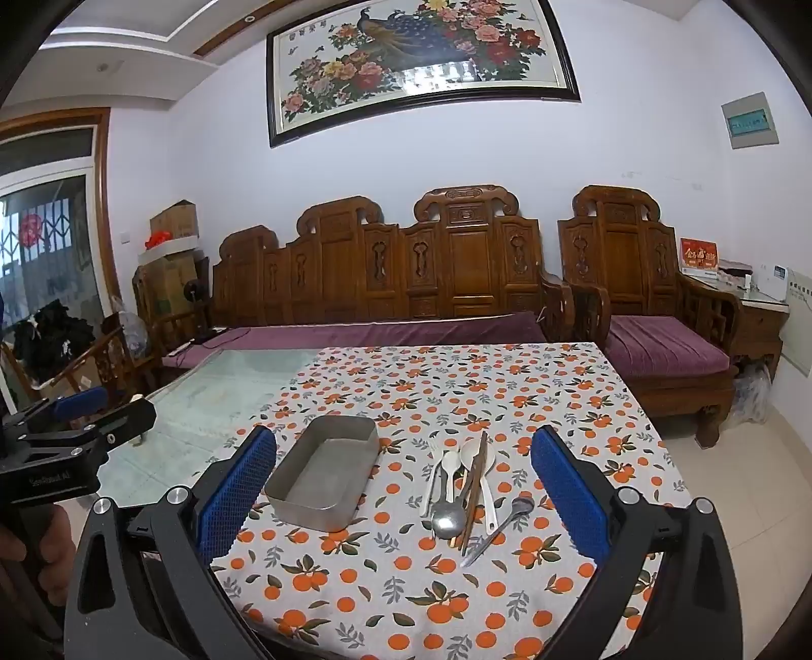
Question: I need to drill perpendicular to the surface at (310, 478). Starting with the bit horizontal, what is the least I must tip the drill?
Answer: 89 degrees

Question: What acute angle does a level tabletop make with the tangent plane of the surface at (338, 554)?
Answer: 0 degrees

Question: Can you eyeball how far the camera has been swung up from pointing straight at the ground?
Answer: 71 degrees

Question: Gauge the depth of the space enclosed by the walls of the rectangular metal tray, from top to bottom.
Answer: 4.8 cm

